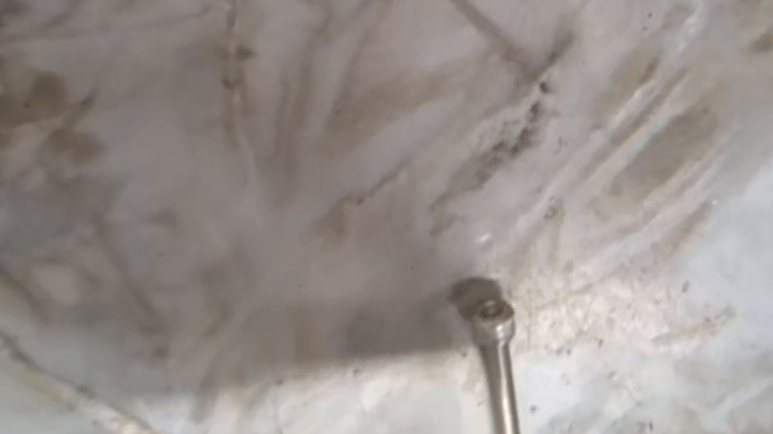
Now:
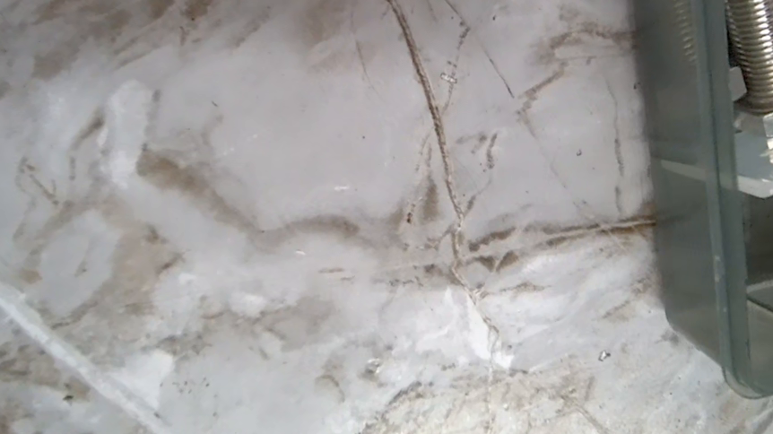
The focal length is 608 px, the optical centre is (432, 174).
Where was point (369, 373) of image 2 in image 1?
out of view
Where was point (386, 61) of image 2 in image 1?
out of view
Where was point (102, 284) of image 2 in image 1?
out of view
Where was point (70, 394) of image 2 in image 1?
out of view
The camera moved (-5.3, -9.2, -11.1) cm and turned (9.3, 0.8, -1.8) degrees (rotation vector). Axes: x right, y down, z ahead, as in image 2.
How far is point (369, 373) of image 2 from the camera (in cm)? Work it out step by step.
Same point in image 1: out of view, so can't triangulate
Depth by eye ≈ 20.5 cm
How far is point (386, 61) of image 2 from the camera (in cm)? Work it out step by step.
Same point in image 1: out of view, so can't triangulate
Depth by eye ≈ 19.4 cm
